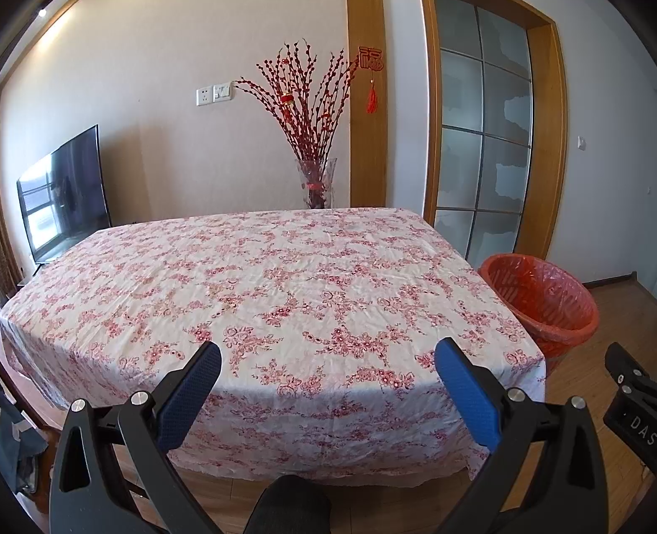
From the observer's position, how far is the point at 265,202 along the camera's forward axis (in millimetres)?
1136

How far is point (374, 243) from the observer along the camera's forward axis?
51.3cm

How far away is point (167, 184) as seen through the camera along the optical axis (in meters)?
1.05

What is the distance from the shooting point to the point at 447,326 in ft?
0.95

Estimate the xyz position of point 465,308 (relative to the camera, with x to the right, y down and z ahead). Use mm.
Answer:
(190, 58, 320)

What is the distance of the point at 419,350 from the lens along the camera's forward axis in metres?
0.26

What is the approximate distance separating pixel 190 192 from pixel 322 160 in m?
0.73

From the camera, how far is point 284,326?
30.0cm

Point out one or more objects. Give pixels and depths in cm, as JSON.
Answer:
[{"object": "tabletop", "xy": [267, 289], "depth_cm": 36.9}]

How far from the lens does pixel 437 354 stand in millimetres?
108

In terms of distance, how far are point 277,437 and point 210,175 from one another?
1125 millimetres

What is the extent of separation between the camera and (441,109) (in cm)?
92.8

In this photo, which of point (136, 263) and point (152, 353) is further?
point (136, 263)

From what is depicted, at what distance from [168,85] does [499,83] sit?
6.164 feet

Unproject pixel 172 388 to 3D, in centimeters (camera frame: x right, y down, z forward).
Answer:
(-5.4, 4.2, 7.1)

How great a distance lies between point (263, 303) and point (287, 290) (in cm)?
4.4

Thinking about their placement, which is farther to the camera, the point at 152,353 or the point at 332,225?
the point at 332,225

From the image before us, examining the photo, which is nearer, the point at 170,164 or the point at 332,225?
the point at 332,225
